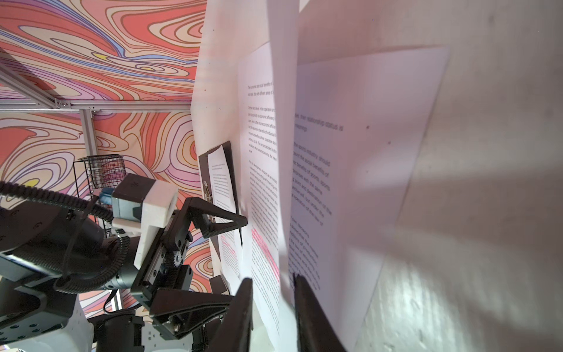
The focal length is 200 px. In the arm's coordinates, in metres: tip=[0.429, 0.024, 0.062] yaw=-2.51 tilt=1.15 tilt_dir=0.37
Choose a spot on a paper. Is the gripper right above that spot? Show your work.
Paper: pixel (366, 98)
Where the gripper would land: (343, 259)
Gap right in the picture ≈ 0.008 m
Gap up in the picture ≈ 0.082 m
Picture right, in the arm's axes = (cos(yaw), sin(yaw)) = (cos(-2.51), sin(-2.51)) = (-0.807, -0.590)
Picture up, in the arm's axes = (-sin(yaw), cos(yaw)) = (0.590, -0.807)
Move = gap right * picture right + gap up * picture up = 0.008 * (-0.807, -0.590) + 0.082 * (0.590, -0.807) = (0.042, -0.071) m
New position = tip + move = (0.429, 0.024) + (0.042, -0.071) = (0.471, -0.047) m
Length of the move = sqrt(0.042^2 + (-0.071)^2) = 0.082 m
Lined up (within 0.02 m)? 0.082 >= 0.02, so no
